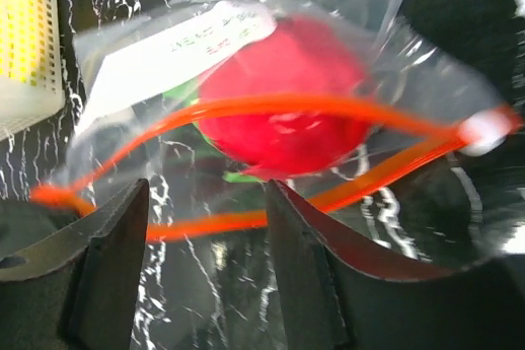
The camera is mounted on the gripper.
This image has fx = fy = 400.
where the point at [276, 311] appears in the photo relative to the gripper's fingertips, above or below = below
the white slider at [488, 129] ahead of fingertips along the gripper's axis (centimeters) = 6.0
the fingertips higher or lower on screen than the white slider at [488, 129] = lower
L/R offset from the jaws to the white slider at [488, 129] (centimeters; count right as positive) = 15.4
